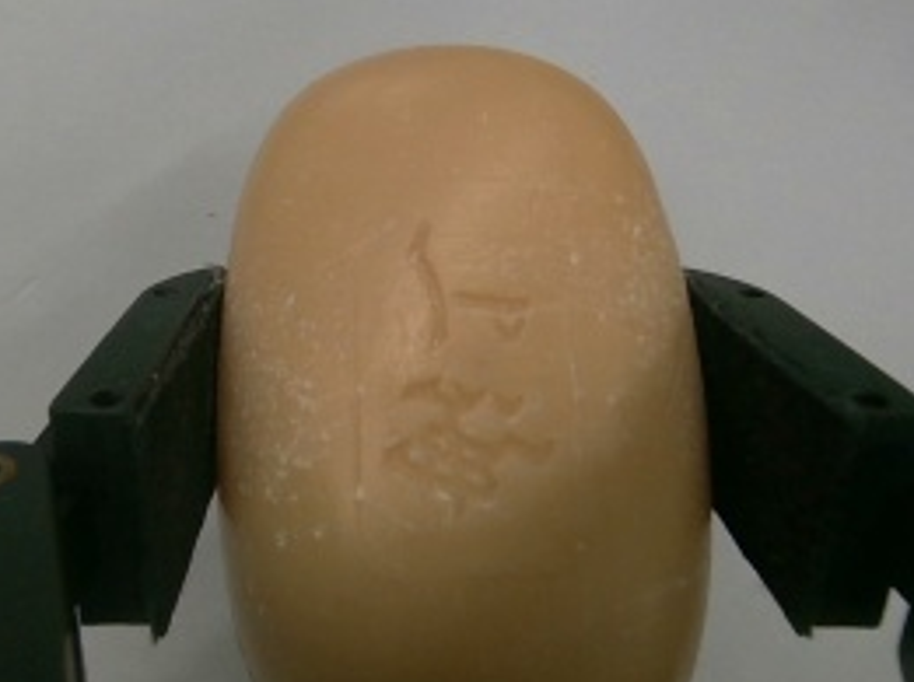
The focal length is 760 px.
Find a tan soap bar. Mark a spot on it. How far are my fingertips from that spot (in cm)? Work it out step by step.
Where the fingertips would meet: pixel (432, 330), depth ≈ 11.4 cm
Tan soap bar: pixel (464, 445), depth ≈ 7.2 cm
Ahead = object depth - fingertip depth = 7.2 - 11.4 = -4.2 cm
Right of the fingertips ≈ 0.0 cm
Down from the fingertips ≈ 0.8 cm
Straight-line distance = √(ahead² + right² + down²) = √((-4.2)² + 0.0² + 0.8²) = 4.3 cm
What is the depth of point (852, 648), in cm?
12.5
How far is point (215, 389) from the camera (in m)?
0.089
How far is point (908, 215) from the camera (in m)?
0.161
